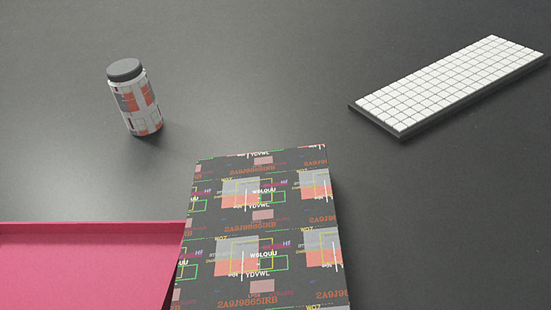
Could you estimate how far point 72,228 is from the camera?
2.208ft

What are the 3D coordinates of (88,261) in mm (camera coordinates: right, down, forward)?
(-255, 146, 636)

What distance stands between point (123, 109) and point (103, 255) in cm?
28.1

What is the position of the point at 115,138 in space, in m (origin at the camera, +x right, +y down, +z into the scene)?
(-0.297, -0.030, 0.861)

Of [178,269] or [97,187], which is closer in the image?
[178,269]

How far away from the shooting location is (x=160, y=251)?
24.82 inches

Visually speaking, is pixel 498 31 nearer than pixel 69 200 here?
No

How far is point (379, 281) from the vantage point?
0.550m

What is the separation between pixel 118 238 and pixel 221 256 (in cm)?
19.6

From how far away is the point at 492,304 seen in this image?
0.508 metres

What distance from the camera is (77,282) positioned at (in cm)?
61.1

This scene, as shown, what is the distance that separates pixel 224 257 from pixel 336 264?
129 millimetres

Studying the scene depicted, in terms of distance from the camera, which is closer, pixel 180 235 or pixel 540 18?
pixel 180 235

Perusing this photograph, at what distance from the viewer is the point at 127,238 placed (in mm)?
658

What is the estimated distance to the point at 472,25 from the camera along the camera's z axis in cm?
99.3

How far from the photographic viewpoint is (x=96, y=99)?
0.985 metres

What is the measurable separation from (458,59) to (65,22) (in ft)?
3.602
